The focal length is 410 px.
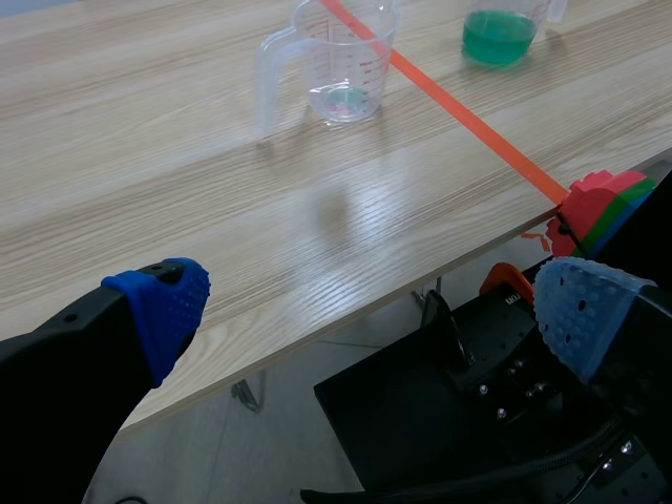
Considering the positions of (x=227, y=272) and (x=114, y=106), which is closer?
(x=227, y=272)

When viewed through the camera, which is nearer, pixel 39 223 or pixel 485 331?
pixel 39 223

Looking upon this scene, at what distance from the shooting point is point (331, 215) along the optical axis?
1.111 feet

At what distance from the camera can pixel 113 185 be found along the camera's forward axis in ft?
1.181

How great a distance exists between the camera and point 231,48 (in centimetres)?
48.4

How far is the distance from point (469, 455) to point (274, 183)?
0.343 metres

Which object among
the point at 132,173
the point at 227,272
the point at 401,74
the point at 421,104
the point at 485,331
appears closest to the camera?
the point at 227,272

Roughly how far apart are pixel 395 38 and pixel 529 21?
14.8cm

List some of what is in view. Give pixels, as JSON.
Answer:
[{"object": "clear cup", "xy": [341, 63]}]

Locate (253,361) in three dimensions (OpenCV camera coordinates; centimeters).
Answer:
(-5.6, 6.7, 27.1)

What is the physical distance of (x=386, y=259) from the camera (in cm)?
31.4

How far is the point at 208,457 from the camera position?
874mm

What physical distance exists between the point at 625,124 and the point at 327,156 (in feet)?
0.960

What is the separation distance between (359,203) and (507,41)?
0.858 feet

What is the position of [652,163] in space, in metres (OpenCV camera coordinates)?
(0.285, -0.089, 0.371)

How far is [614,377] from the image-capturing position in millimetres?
86

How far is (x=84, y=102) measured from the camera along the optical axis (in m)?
0.427

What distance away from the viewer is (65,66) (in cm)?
46.5
